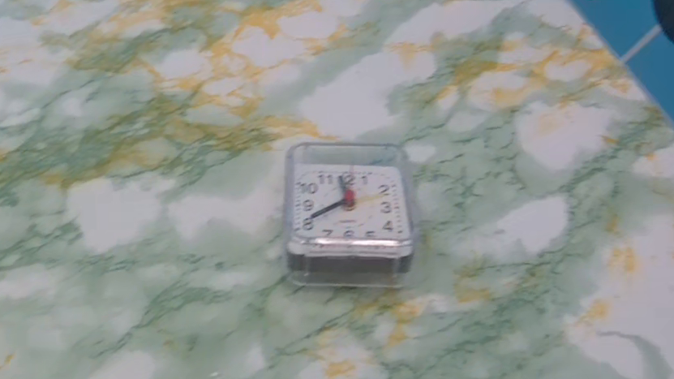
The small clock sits 23.9cm from the camera.
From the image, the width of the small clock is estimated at 5.6cm.
